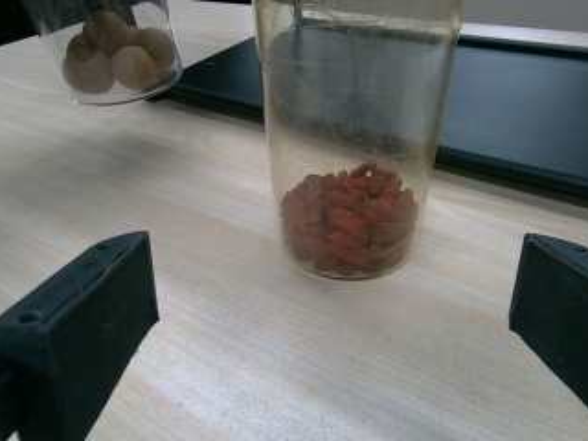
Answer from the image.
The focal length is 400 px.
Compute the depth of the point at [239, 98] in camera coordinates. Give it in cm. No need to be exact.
about 27 cm
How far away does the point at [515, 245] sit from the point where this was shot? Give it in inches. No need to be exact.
about 7 in
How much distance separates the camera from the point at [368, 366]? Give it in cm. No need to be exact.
about 14 cm
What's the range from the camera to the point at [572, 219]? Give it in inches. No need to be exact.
about 7 in
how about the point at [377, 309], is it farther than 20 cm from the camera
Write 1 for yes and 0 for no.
0
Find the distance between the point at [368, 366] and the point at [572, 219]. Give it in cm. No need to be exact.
about 13 cm
